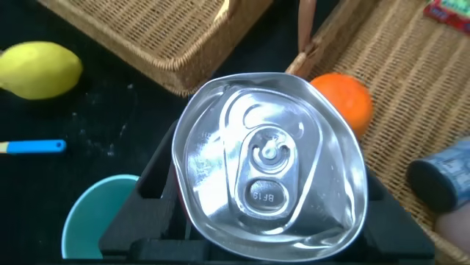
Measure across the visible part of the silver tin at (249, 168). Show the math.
Real size: about 6.5 cm
Edge pixels: (177, 173), (364, 161)
Size in the image = sqrt((364 - 177)^2 + (173 - 161)^2) = 187 px
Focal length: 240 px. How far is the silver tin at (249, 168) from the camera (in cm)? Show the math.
Distance = focal length * real size / size in the image = 240 * 6.5 / 187 = 8.3 cm
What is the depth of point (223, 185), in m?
0.080
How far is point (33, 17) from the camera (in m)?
0.364
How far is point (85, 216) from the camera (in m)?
0.180
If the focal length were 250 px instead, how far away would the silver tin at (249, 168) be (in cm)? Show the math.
Distance = focal length * real size / size in the image = 250 * 6.5 / 187 = 8.7 cm
